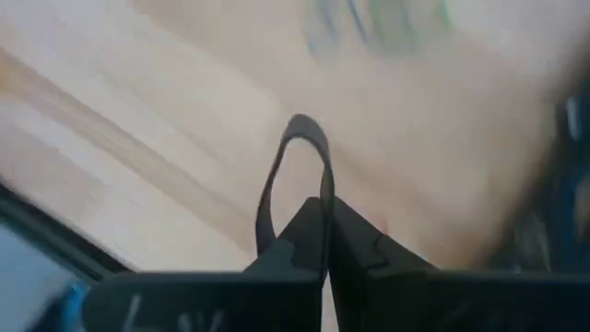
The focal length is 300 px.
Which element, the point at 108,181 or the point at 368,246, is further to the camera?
the point at 108,181

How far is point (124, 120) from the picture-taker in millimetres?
249

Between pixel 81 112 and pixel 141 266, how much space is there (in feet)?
0.452

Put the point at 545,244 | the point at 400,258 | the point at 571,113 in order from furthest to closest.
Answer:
1. the point at 571,113
2. the point at 545,244
3. the point at 400,258

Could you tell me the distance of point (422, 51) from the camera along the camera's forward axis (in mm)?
249

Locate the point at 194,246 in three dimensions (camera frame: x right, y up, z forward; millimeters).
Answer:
(-83, -68, 251)

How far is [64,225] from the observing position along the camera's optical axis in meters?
0.251

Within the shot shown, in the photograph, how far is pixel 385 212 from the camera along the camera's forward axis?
250 millimetres

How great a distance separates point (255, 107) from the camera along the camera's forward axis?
249 millimetres

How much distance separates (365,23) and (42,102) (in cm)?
27.8

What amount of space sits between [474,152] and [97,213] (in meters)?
0.320

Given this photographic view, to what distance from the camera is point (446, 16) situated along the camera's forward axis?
0.248 m

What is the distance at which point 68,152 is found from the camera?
25.0cm

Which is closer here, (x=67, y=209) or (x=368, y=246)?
(x=368, y=246)

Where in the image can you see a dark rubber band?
(297, 166)

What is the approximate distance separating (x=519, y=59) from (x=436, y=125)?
8.9cm

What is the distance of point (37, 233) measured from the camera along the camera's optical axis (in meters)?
0.249

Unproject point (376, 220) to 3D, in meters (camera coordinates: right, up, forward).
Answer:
(0.069, -0.047, 0.250)
